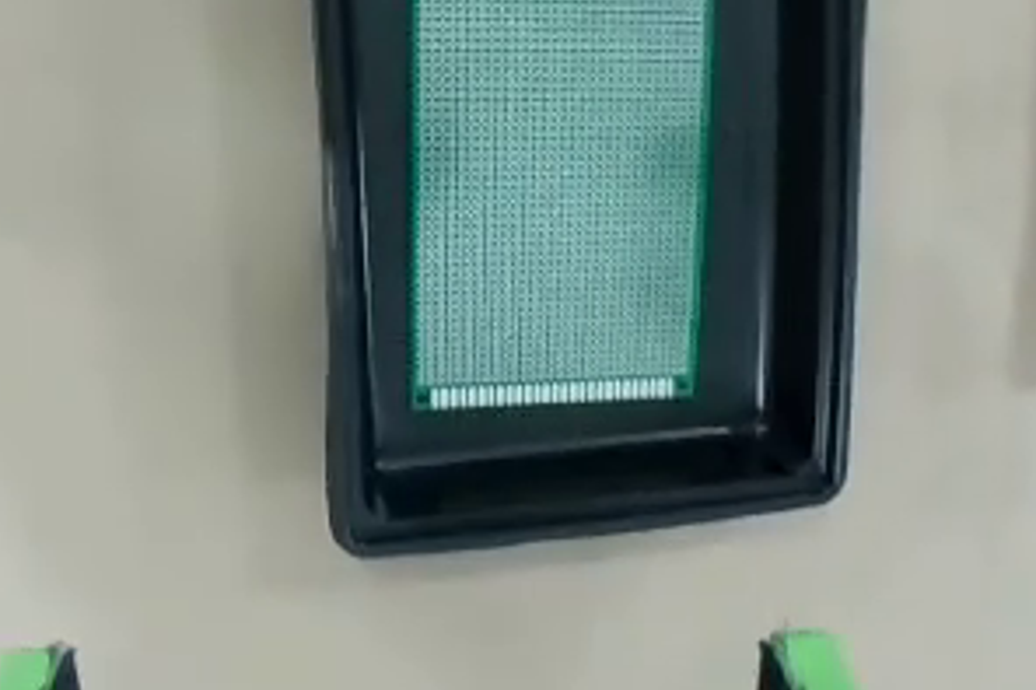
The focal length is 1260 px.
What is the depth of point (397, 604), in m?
0.355
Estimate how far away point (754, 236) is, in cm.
33.9
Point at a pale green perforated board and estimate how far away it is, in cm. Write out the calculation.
Position in the image: (565, 68)
Edge pixels: (416, 181), (706, 183)
Size in the image = sqrt((706 - 416)**2 + (183 - 181)**2) = 290 px
True size ~ 7.9 cm
Distance from the camera = focal length * true size / size in the image = 1260 * 7.9 / 290 = 34.3 cm
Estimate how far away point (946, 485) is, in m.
0.370
